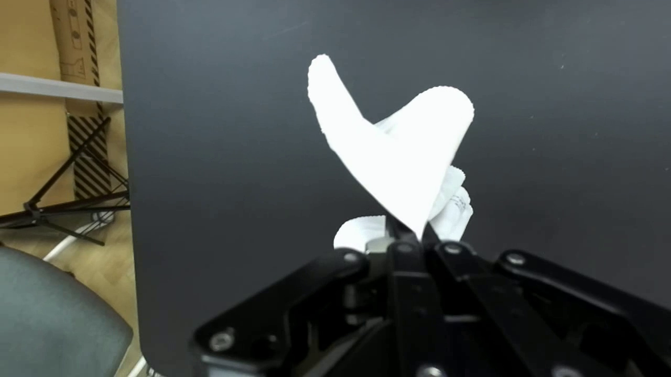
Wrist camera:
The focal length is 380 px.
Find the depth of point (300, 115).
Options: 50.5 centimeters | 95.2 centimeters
50.5 centimeters
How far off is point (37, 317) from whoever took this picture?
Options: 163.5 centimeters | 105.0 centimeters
105.0 centimeters
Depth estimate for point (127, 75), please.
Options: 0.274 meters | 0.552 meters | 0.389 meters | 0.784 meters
0.552 meters
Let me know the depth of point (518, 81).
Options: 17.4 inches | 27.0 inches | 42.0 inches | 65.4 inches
17.4 inches
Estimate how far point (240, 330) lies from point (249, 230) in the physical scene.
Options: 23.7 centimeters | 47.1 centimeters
47.1 centimeters
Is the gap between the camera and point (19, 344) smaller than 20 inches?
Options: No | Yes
No
